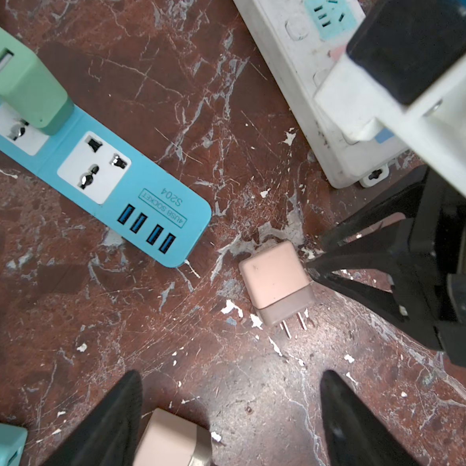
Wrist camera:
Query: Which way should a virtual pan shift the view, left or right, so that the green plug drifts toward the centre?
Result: left
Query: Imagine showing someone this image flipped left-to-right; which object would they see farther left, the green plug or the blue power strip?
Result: the blue power strip
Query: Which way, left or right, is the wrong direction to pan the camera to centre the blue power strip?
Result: right
